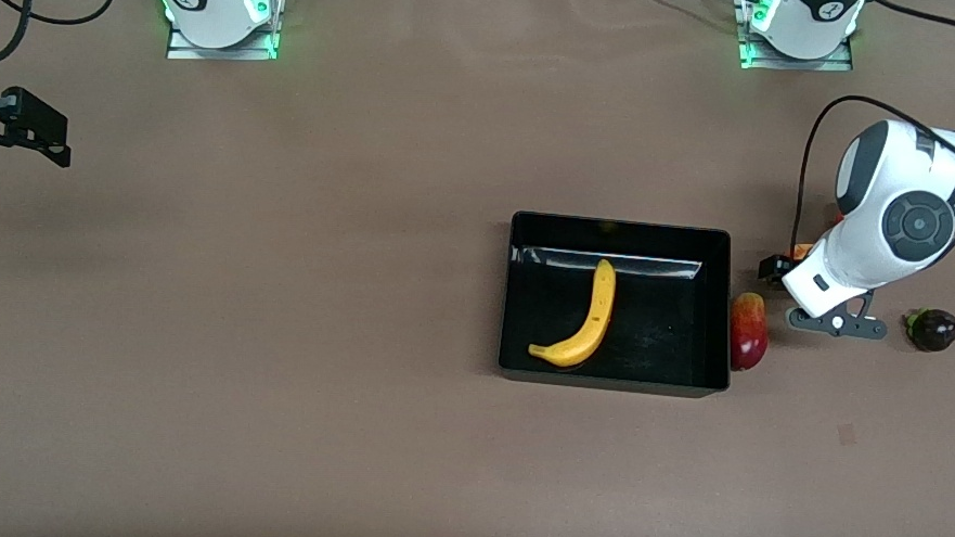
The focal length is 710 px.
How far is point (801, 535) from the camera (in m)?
0.999
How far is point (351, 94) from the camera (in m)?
1.239
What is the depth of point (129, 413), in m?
1.056
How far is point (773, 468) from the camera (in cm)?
103.0
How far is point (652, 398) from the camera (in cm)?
106.2
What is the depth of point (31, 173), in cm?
118.6
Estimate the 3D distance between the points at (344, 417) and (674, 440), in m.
0.491
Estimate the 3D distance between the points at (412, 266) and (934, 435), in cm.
83.0
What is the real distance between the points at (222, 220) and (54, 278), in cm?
27.4
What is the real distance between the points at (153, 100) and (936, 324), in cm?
131.9
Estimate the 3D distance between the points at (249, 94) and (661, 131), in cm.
71.8
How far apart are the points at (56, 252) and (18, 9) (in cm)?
50.0
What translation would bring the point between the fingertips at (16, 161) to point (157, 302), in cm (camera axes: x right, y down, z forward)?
-7.3, 13.8, 42.7
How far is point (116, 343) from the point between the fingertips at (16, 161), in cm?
46.9
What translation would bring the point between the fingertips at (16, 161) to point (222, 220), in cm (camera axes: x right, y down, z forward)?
1.2, 0.5, 47.2
